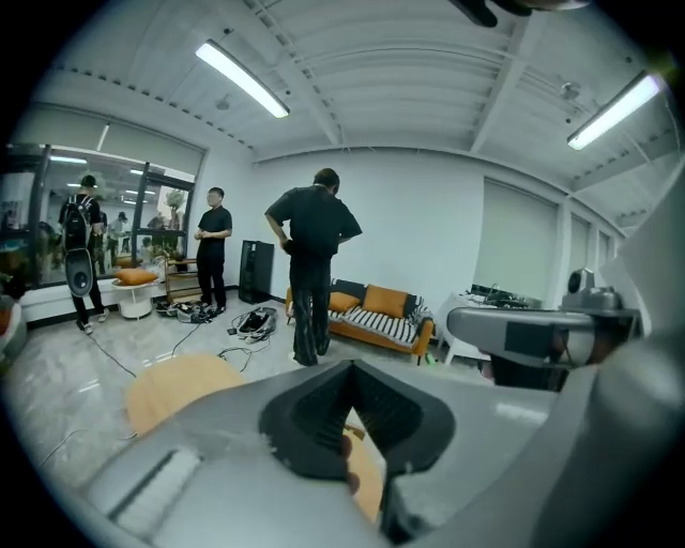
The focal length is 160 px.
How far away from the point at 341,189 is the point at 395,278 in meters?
1.480

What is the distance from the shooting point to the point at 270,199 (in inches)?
100.67

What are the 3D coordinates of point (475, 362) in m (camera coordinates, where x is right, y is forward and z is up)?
(1.577, 1.559, -1.020)

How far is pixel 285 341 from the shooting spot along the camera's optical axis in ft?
5.291

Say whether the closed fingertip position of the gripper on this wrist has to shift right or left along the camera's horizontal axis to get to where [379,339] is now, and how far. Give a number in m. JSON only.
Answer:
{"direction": "right", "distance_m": 0.309}

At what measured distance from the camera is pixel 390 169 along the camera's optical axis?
6.331ft

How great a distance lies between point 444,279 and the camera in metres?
1.886

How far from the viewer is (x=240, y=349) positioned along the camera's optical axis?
1305 millimetres

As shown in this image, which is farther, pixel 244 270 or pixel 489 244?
pixel 244 270

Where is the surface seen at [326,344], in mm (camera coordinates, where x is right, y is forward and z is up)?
(-201, 1496, -623)

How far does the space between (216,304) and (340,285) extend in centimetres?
186.9

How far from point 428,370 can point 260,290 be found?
8.640 feet

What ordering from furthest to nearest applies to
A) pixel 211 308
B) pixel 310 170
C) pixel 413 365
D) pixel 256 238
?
pixel 256 238 → pixel 310 170 → pixel 211 308 → pixel 413 365

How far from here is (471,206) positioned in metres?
1.667

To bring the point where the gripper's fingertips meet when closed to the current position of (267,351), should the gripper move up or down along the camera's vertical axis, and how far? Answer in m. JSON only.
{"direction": "down", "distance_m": 0.635}

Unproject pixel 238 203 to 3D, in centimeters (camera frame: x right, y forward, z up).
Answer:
(-205.3, 252.9, 142.5)

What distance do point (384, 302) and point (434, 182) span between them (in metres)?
1.689

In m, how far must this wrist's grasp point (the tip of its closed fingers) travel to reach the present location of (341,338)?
1.898

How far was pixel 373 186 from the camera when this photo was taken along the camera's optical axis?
2.033m

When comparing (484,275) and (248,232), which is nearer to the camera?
(484,275)

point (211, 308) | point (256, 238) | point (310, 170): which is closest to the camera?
point (211, 308)

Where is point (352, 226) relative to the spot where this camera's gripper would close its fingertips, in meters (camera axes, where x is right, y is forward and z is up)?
(0.031, 1.139, 0.479)

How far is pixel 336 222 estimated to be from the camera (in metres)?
1.160

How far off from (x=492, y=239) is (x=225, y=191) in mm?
4236

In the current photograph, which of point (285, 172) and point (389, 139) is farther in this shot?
point (285, 172)

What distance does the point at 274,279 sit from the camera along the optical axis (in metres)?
2.713

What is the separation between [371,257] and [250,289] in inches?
75.90
